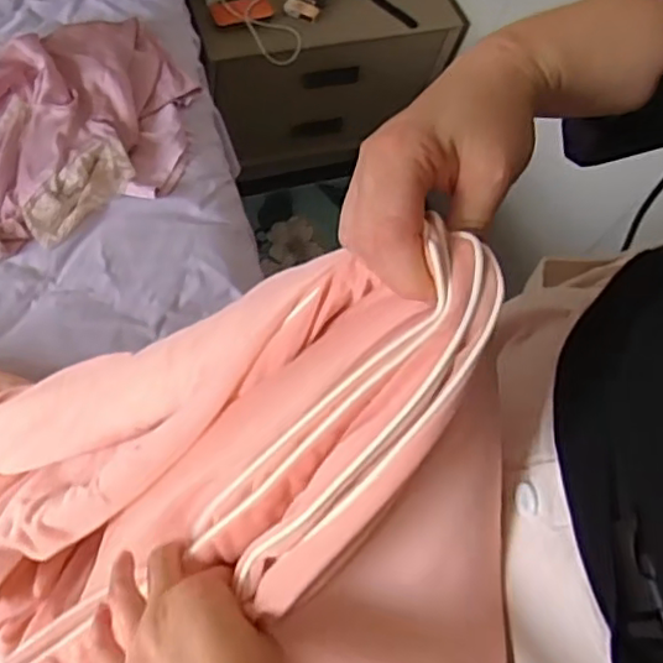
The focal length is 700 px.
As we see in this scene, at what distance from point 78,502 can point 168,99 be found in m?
0.596

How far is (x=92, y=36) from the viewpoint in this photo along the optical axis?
0.914 m

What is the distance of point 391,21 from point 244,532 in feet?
3.497

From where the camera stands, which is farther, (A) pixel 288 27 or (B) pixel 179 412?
(A) pixel 288 27

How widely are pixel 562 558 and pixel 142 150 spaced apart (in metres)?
0.703

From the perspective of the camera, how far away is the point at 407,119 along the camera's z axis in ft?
1.087

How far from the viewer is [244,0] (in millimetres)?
1171

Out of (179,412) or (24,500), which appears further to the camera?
(24,500)

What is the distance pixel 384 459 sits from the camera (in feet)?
1.211

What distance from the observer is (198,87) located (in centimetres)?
96.8

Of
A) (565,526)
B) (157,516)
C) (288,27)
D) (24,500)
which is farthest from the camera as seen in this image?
(288,27)

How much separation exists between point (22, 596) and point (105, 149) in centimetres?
52.1

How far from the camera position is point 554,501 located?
43.9 cm

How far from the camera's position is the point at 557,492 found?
44.0 centimetres

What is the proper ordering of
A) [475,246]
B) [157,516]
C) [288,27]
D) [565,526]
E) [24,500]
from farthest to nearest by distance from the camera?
[288,27] → [24,500] → [157,516] → [565,526] → [475,246]

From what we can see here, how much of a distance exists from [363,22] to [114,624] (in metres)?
1.095

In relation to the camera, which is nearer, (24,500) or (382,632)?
(382,632)

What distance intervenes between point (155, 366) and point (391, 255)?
275 millimetres

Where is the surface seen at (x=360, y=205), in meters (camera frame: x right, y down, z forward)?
(0.013, -0.062, 0.341)

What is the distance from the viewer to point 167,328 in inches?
32.39

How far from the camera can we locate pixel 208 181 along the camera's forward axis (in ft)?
3.015

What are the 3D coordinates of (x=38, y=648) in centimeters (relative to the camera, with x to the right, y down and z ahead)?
(-21.1, 21.8, 53.1)

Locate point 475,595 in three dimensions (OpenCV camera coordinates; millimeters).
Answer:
(76, 142, 466)
